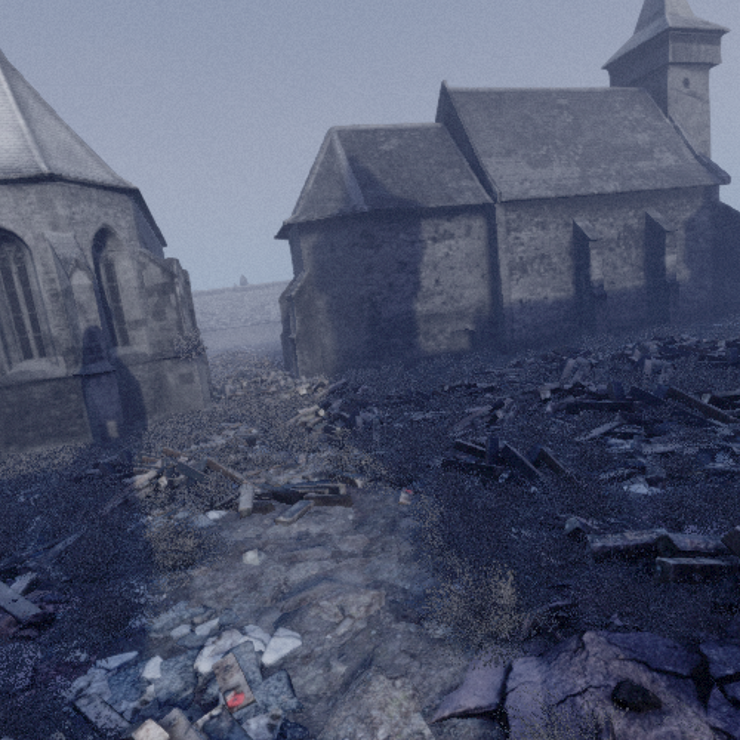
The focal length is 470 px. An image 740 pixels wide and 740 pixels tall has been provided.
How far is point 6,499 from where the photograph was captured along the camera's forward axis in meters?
8.91

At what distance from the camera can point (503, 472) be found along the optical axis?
25.9ft

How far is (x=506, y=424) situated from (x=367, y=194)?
1419cm

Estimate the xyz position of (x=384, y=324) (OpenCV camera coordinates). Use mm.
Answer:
(584, -1983, 21194)

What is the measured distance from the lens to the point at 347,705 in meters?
3.59

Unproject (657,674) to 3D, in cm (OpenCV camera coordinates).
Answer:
(184, 196, 307)

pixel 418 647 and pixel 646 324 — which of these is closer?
pixel 418 647

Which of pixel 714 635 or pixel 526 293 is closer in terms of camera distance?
pixel 714 635

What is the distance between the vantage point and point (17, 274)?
41.7ft

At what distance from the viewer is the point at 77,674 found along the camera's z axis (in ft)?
12.9

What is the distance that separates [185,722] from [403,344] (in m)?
18.7

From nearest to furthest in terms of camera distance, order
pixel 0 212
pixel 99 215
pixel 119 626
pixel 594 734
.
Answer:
1. pixel 594 734
2. pixel 119 626
3. pixel 0 212
4. pixel 99 215

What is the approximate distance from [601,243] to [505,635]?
2369 cm

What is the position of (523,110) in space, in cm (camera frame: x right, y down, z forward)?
(779, -1327, 2505)

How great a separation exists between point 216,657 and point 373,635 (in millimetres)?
1469

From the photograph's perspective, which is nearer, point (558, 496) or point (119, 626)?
point (119, 626)

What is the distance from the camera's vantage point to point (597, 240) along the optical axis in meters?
22.5

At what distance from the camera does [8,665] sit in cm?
433

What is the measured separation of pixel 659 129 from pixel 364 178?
17.4 metres

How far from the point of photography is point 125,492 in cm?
826

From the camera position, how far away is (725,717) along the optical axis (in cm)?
275

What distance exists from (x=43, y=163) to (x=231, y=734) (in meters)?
14.5

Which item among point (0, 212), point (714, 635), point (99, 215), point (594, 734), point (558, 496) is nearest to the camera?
point (594, 734)
